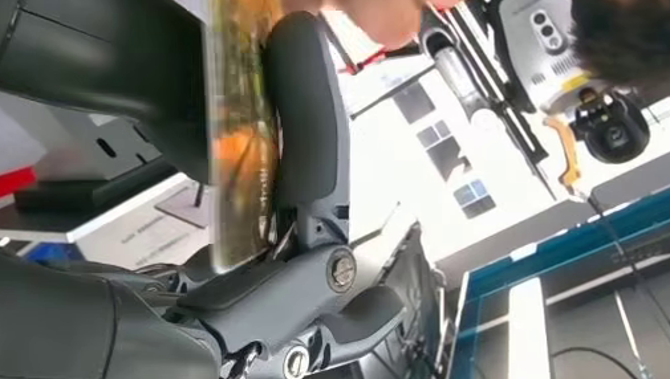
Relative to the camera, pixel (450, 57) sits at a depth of 1.7m.
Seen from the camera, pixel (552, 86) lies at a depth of 1.6m.
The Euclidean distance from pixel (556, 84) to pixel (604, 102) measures 0.3m.
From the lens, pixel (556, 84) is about 1.6m away.
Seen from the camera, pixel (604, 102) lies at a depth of 1.8m.
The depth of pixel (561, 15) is 1.5m.
